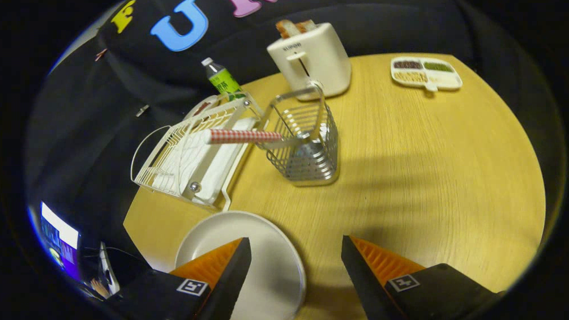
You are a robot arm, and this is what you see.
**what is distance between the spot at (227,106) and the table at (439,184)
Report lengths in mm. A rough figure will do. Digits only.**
430

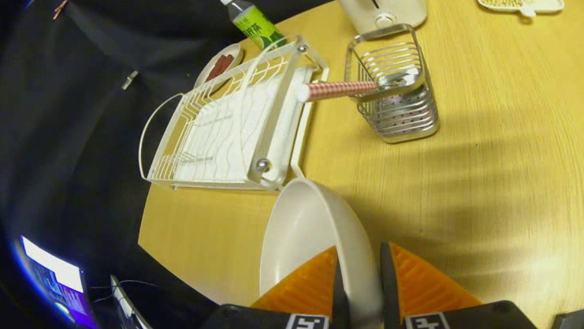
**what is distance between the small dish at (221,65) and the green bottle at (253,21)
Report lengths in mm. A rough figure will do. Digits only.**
269

